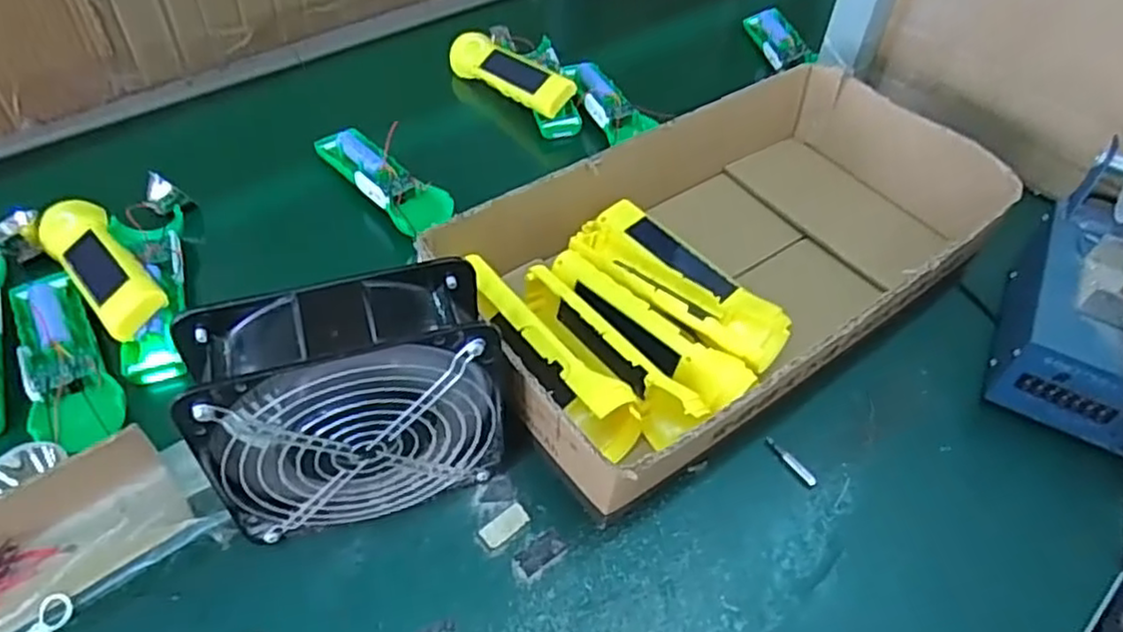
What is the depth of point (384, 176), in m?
0.63
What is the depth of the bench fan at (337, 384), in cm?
39.3
